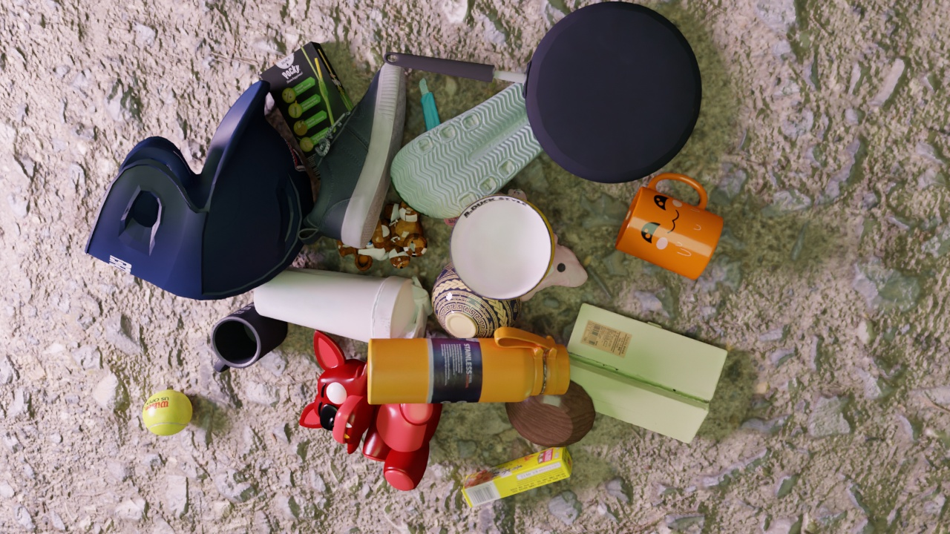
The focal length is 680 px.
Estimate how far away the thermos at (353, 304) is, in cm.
87.1
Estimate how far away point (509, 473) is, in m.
0.89
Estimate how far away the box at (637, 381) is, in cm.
84.3
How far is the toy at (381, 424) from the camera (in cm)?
88.8
